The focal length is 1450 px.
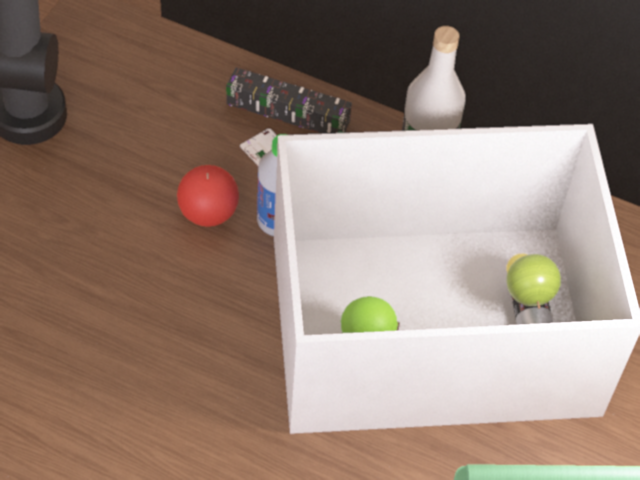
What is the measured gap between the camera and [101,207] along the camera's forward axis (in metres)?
2.00

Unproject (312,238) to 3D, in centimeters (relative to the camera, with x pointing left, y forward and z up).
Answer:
(1.0, 198.4, 0.2)

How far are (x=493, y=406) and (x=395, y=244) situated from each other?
29.4 cm

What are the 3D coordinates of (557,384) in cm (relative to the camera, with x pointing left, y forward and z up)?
(-29.0, 177.4, -17.6)

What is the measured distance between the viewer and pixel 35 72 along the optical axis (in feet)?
6.40

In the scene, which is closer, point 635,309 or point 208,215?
point 635,309

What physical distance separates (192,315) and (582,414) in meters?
0.52

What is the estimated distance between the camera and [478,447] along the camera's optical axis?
1821 mm

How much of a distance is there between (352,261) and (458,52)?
0.56 meters

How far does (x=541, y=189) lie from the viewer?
193.7cm

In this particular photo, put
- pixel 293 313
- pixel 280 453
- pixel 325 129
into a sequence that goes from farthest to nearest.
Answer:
pixel 325 129 → pixel 280 453 → pixel 293 313

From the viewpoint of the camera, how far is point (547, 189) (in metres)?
1.94

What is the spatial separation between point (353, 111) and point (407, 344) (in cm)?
55.8

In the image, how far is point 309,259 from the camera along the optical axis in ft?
6.46

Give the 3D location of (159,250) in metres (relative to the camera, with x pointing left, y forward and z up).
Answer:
(0.217, 1.968, -0.014)

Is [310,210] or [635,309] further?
[310,210]

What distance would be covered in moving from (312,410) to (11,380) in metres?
0.39

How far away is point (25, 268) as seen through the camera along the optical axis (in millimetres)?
1941

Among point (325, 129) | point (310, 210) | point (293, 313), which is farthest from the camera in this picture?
point (325, 129)

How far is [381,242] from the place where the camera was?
1.99 meters

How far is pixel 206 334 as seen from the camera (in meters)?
1.90

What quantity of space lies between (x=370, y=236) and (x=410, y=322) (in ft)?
0.47
